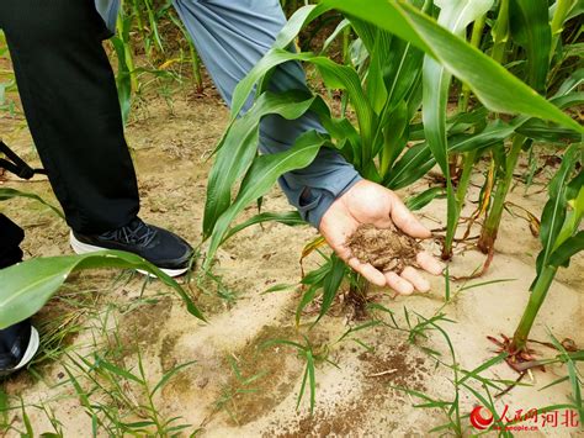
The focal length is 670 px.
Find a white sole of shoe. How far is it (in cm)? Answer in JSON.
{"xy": [94, 248], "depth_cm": 131.5}
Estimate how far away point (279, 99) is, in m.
0.927
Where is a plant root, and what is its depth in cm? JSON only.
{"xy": [515, 354], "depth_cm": 107.0}
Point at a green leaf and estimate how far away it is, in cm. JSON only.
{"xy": [245, 148], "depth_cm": 92.4}
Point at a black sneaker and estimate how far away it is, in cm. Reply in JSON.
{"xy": [141, 246], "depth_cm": 130.2}
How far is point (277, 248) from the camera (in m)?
1.345
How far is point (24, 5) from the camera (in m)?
1.014
